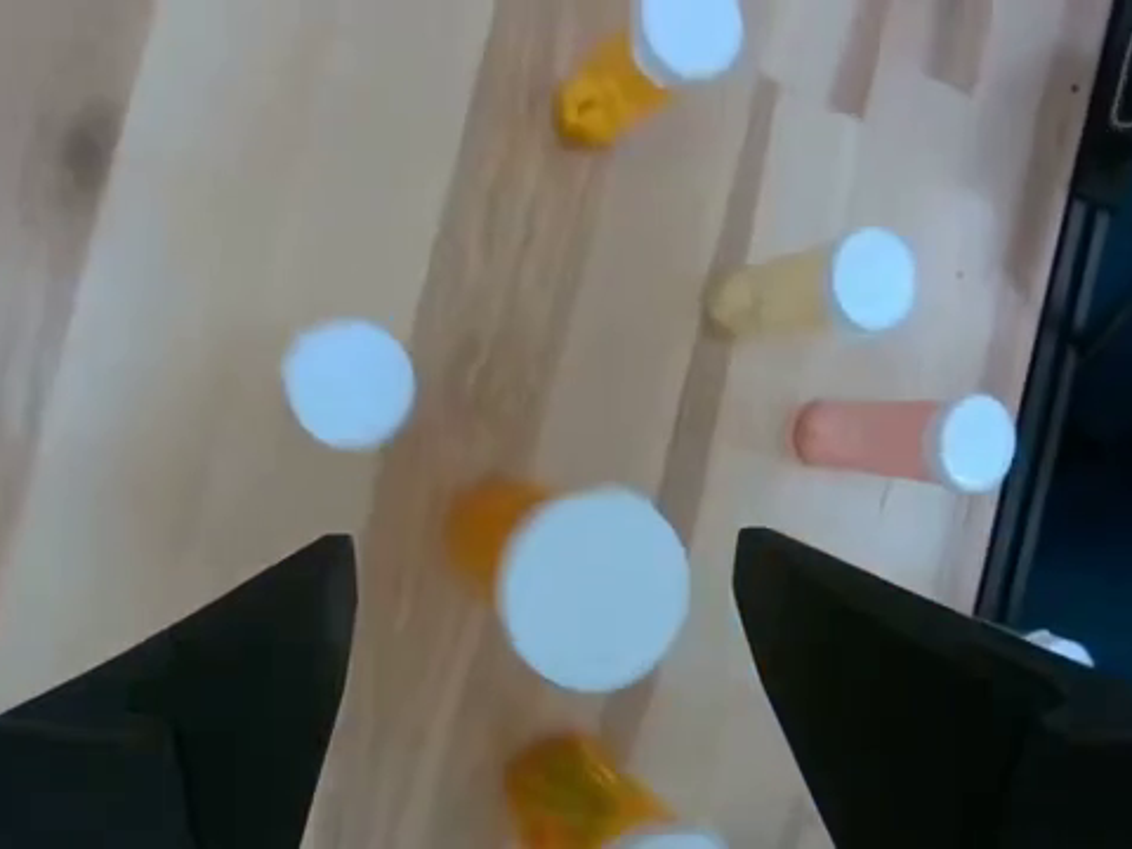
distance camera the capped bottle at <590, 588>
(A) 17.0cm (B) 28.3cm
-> A
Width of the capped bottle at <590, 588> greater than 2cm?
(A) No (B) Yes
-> B
